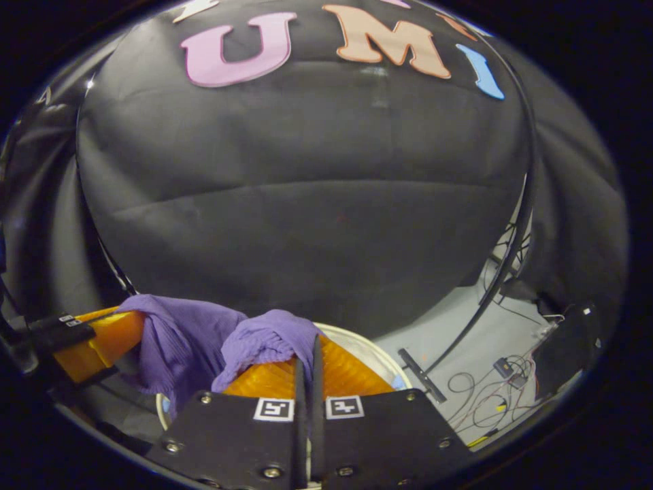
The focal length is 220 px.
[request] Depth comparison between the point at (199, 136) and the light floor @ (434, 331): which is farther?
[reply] light floor @ (434, 331)
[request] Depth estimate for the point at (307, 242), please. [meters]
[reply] 0.525
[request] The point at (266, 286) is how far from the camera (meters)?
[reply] 0.577
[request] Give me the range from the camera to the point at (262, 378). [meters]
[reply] 0.083
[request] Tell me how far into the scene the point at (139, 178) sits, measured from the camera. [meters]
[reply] 0.327
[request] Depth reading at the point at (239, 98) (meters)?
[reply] 0.327
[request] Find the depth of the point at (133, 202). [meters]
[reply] 0.339
